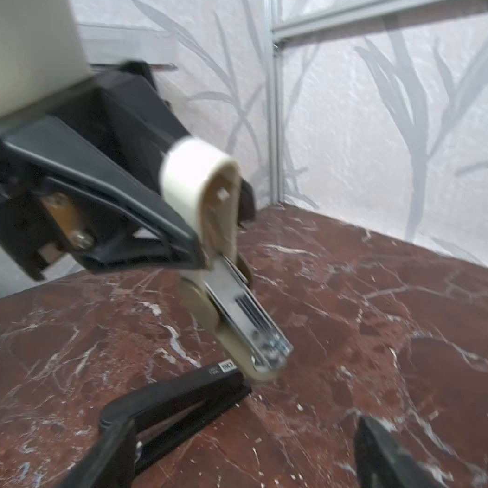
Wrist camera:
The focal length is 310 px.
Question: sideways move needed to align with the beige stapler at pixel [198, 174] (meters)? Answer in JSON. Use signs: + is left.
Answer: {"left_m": 0.012}

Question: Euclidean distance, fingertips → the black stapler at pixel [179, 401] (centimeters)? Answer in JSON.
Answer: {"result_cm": 21.4}

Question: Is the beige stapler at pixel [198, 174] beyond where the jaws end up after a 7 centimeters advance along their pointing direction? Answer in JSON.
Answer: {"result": false}

